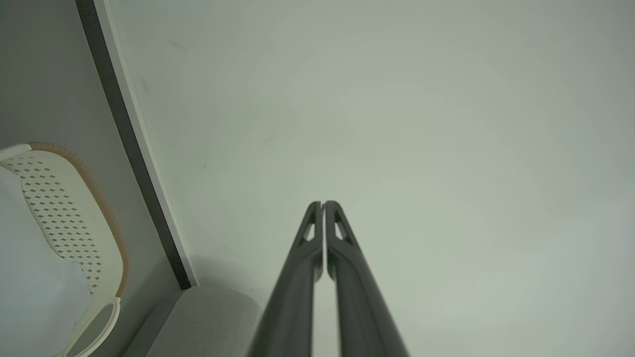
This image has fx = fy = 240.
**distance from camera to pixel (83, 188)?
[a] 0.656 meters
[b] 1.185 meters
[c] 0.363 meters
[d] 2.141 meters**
[c]

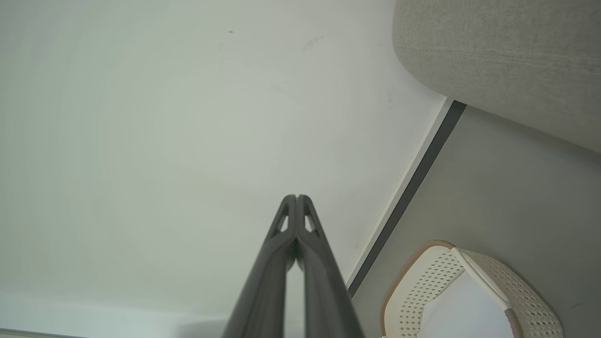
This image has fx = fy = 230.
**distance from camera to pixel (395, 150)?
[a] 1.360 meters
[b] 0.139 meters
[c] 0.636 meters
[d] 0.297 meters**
[c]

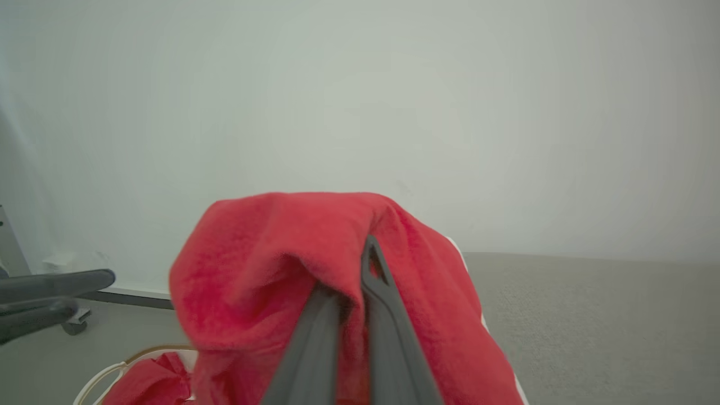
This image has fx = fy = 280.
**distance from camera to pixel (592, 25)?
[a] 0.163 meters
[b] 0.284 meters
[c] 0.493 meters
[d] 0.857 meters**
[c]

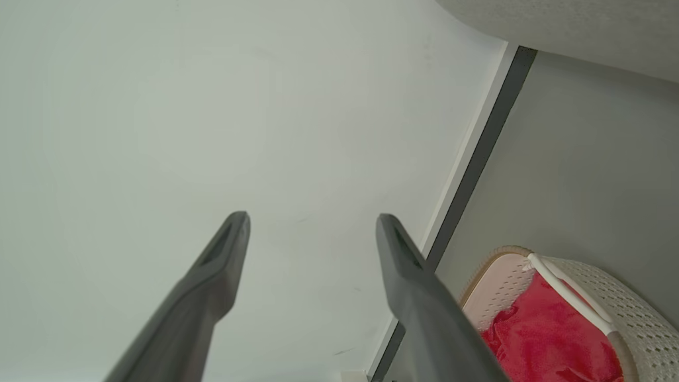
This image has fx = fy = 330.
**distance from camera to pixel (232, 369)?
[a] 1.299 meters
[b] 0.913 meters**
[b]

